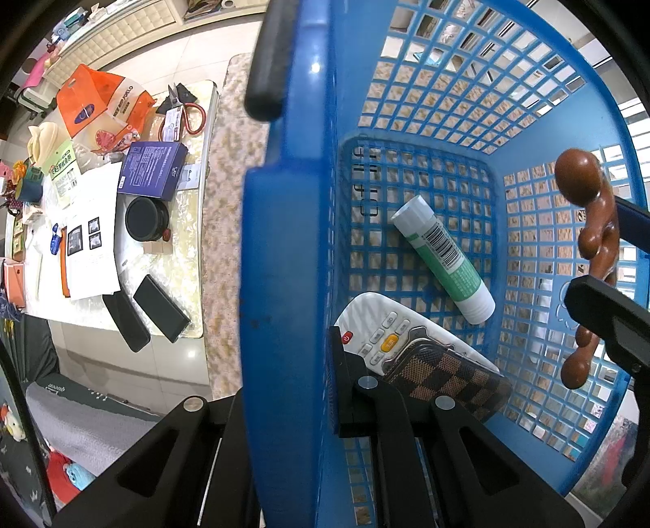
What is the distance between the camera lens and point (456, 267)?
0.156 metres

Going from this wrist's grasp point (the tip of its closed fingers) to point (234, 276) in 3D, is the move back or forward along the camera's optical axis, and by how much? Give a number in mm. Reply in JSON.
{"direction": "forward", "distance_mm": 29}

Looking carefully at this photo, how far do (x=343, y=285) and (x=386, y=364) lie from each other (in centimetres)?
6.3

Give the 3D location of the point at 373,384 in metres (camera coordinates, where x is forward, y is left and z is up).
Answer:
(0.085, -0.019, -0.042)

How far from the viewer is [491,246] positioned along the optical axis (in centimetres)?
17.7

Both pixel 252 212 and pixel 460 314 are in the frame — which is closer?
pixel 252 212

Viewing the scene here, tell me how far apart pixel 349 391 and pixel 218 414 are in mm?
48

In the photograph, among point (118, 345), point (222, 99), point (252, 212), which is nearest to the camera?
point (252, 212)

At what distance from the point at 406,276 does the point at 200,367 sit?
1.058 m

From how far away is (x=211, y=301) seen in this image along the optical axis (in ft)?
0.523

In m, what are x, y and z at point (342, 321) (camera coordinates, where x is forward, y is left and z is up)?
(0.161, -0.014, -0.033)

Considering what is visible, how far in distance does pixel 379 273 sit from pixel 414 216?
46 mm

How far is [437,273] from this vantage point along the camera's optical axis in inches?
6.48

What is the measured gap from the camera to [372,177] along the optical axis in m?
0.168

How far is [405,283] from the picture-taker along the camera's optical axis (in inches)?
6.82

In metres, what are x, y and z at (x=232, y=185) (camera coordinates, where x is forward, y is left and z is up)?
(0.157, 0.061, 0.058)

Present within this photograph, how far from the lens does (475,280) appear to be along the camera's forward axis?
15.9 cm

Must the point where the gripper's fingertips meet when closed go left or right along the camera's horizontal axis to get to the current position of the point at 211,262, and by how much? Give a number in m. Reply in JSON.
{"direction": "left", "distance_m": 0.074}

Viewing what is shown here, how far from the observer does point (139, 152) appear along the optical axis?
0.375 meters

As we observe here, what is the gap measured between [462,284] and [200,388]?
3.753ft

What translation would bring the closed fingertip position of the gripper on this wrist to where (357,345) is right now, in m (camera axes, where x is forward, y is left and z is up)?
(0.031, -0.024, -0.015)

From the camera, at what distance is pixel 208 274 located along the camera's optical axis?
0.158 m

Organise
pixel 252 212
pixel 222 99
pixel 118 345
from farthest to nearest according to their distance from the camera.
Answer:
pixel 118 345 → pixel 222 99 → pixel 252 212

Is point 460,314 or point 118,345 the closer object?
point 460,314

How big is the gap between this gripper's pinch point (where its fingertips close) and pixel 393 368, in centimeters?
5.8

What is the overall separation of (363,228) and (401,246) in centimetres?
3.1
